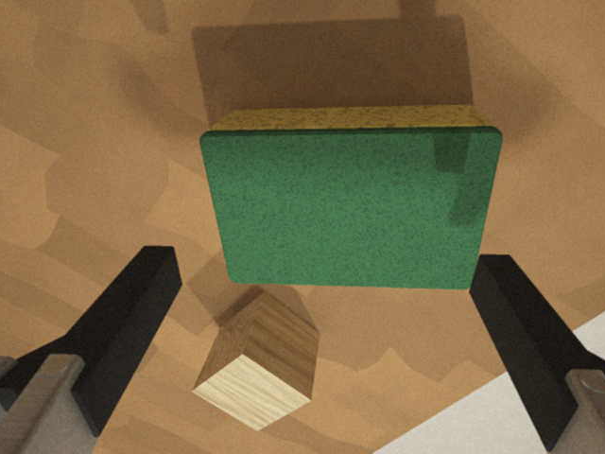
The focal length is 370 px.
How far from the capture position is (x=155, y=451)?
35.4 cm

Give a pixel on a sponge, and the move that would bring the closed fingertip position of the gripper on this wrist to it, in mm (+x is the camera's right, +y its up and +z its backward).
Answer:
[353,194], offset (13, 27, -26)

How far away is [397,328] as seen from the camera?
23.2 centimetres

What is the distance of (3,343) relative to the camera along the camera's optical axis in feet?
0.975

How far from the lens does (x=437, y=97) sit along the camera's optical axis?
0.159 meters

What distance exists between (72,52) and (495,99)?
0.191 metres

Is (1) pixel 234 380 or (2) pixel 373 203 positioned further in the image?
(1) pixel 234 380

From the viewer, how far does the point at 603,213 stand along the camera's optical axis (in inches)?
6.85

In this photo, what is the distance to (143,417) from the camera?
1.070 ft

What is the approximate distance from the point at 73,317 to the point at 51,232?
0.237 ft

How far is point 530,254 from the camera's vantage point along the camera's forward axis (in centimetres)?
19.2

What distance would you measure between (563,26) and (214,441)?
37.6cm

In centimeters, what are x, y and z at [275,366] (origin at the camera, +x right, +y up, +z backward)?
(-1.4, -7.5, -20.1)

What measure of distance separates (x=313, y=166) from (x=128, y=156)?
0.111 meters

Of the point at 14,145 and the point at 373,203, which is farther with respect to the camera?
the point at 14,145

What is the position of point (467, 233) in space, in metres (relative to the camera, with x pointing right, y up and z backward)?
(0.067, -0.002, -0.146)

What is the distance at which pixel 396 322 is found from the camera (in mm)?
230

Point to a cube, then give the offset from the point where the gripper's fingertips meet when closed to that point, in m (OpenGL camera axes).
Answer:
[260,364], offset (-0.029, -0.058, -0.076)
